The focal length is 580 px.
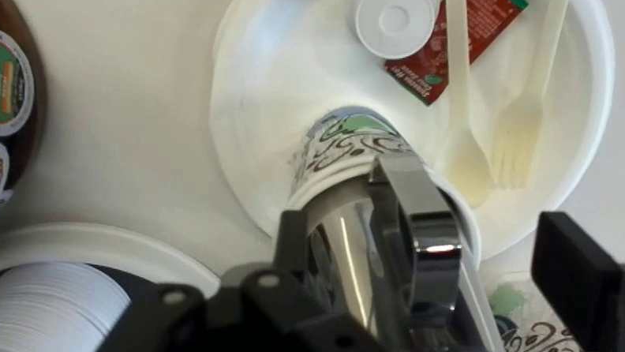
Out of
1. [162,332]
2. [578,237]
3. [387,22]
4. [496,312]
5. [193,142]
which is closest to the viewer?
[162,332]

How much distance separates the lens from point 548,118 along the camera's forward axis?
332 millimetres

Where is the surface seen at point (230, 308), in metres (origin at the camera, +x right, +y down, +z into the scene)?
(-0.017, 0.028, 0.120)

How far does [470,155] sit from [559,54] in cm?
7.3

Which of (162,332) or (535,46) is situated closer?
(162,332)

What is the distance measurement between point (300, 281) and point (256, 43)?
0.205 meters

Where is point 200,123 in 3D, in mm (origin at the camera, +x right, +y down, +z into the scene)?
(-65, -30, 335)

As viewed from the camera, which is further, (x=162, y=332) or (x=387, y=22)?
(x=387, y=22)

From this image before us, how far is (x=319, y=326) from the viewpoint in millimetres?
99

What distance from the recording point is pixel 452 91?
32.1 cm

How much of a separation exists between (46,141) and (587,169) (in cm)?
32.7

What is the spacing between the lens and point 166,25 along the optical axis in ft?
1.022

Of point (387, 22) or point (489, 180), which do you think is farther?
point (489, 180)

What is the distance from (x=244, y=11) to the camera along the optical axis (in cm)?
29.8

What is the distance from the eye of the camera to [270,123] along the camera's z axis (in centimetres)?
32.8

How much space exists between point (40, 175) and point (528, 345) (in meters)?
0.303

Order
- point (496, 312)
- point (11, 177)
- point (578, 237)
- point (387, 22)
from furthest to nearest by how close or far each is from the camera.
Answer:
point (496, 312) → point (11, 177) → point (387, 22) → point (578, 237)

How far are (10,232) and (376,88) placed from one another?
0.773 ft

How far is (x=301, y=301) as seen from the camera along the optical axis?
11.3 centimetres

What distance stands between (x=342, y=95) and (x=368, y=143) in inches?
3.17

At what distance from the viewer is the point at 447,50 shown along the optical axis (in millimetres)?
311

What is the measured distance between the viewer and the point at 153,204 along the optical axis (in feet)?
1.170

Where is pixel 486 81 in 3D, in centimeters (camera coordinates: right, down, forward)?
(9.7, -5.3, 32.4)
